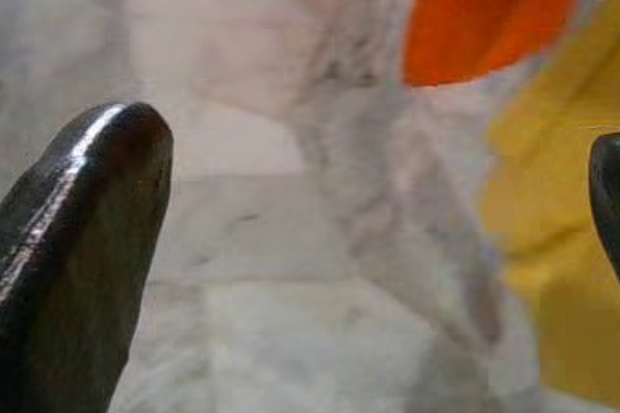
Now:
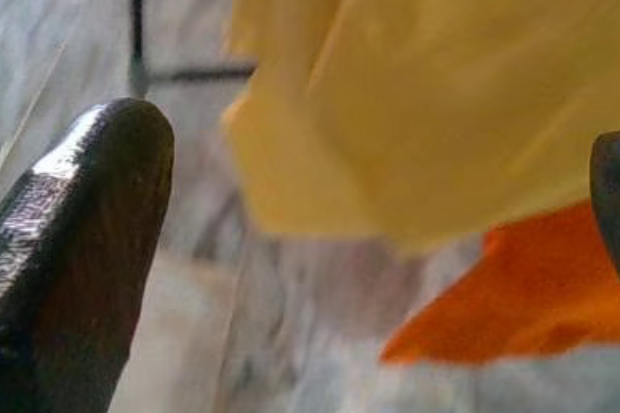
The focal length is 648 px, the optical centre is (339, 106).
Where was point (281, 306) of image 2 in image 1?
[369, 27]
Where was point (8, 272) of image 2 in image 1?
on the gripper
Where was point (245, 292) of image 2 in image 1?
[339, 12]
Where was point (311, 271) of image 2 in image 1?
[401, 5]
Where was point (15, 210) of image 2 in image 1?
on the gripper
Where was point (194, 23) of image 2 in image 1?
out of view
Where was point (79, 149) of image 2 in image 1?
on the gripper
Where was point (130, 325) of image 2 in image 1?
on the gripper
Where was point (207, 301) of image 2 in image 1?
[306, 14]
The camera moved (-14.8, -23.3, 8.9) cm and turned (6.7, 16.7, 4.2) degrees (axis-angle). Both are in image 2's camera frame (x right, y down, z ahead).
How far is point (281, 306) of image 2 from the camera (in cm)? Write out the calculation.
In image 1: (369, 27)
Lens distortion: small
With the camera's turn undone = (369, 27) rotated by (-6.7, -16.7, -4.2) degrees = (174, 107)
Disparity in y = 107 − 306 = -199 px
Pixels from centre = 107 − 106 = 1 px
Depth = (focal length × move down − pixels from centre × move ahead) / disparity = (648 × (-23.3) − 1 × 8.9) / (-199) = (-15098.4 − 8.9) / (-199) = -15107.3 / (-199) = 75.9 cm
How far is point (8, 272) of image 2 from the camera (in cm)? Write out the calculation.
In image 1: it moves with the camera, so can't triangulate
Depth ≈ 5.9 cm
